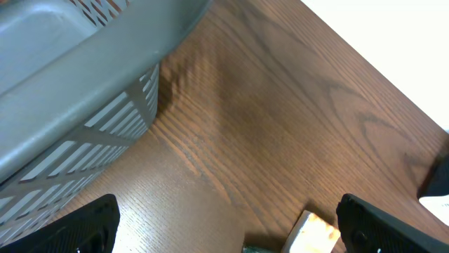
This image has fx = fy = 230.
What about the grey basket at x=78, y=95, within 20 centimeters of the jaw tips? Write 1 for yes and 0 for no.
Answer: 1
